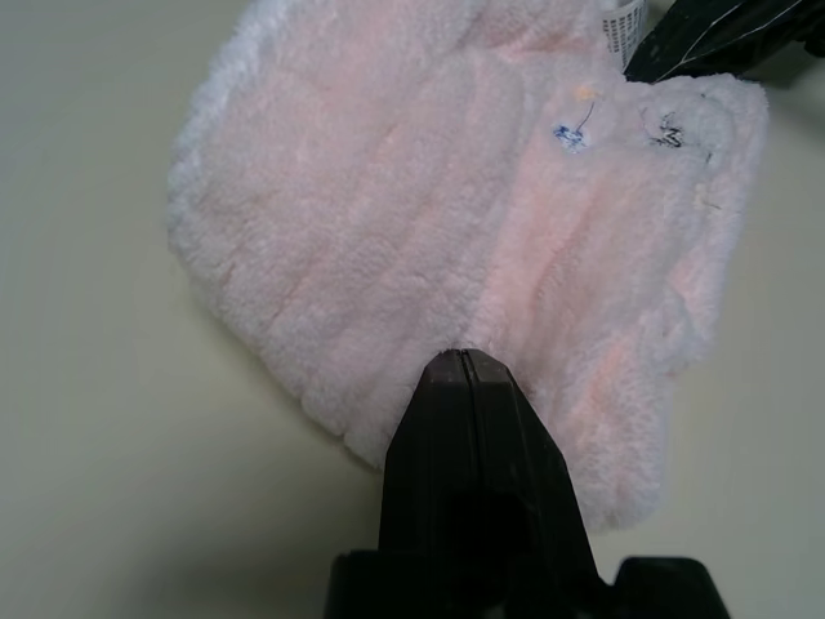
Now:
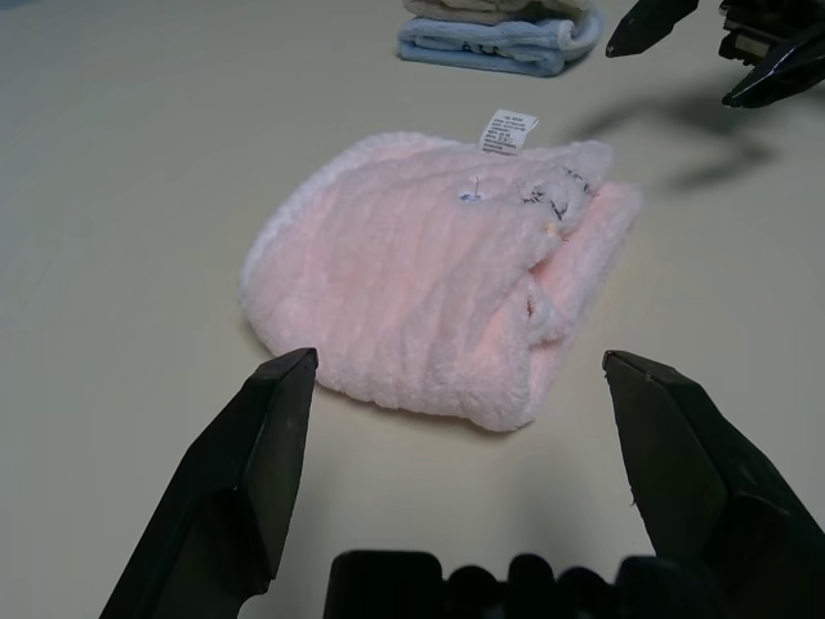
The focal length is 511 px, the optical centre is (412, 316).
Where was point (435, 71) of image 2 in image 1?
out of view
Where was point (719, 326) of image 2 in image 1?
out of view
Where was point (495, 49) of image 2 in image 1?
out of view
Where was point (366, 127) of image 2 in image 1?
out of view
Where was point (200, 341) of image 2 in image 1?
[93, 323]
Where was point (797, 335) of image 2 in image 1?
out of view
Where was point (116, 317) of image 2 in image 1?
out of view
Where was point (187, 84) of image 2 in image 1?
out of view
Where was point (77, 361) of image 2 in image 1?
out of view
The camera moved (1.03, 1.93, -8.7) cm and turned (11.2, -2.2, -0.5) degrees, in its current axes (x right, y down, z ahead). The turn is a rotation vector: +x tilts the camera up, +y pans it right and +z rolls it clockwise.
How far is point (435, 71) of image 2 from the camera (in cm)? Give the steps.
Match in image 1: out of view, so can't triangulate
Depth ≈ 44.6 cm
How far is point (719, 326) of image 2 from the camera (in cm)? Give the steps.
Match in image 1: out of view, so can't triangulate
Depth ≈ 21.9 cm
